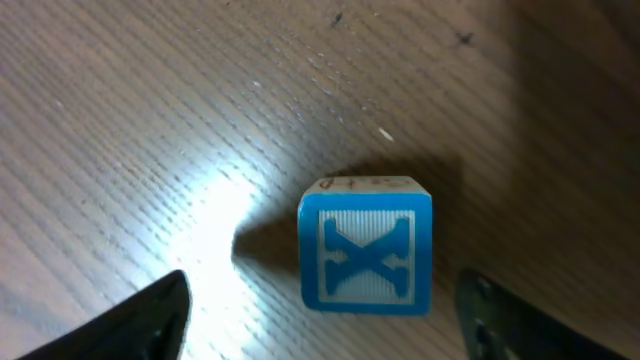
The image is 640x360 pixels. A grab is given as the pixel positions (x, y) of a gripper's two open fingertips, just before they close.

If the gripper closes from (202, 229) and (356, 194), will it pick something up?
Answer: No

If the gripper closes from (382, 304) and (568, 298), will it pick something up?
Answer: No

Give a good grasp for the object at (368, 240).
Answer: [[279, 226], [455, 228]]

